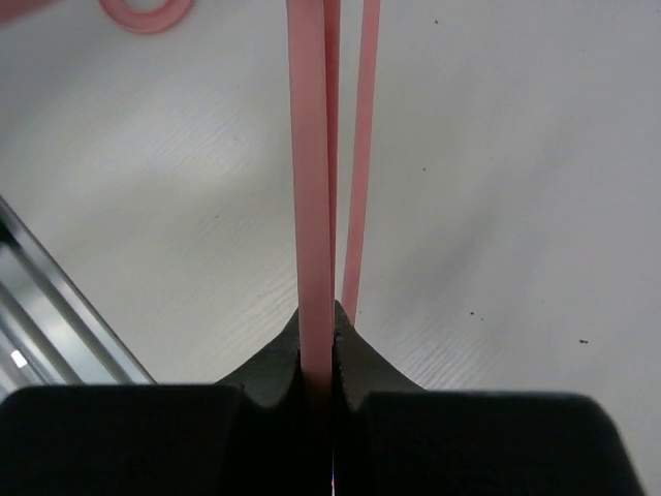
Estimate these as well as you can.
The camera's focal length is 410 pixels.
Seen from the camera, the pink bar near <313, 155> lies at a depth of 3.0 in.
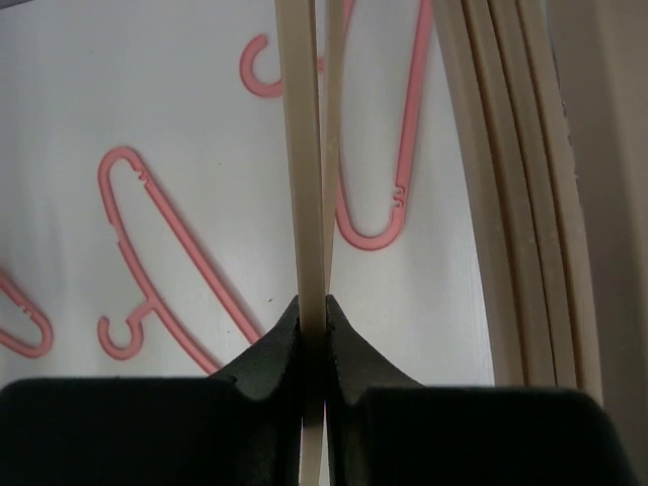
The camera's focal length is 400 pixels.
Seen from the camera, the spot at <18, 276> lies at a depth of 24.6 in.
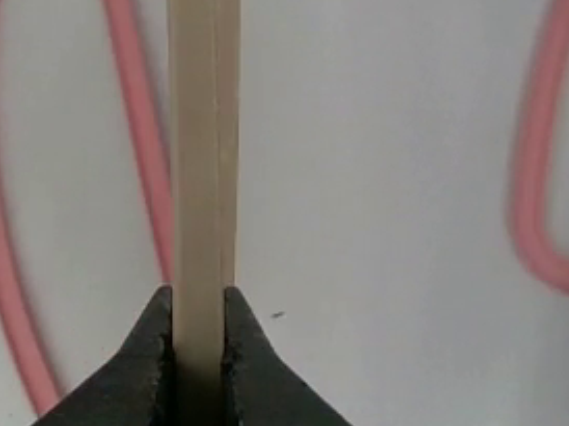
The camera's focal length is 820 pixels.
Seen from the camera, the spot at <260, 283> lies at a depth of 17.2 in.
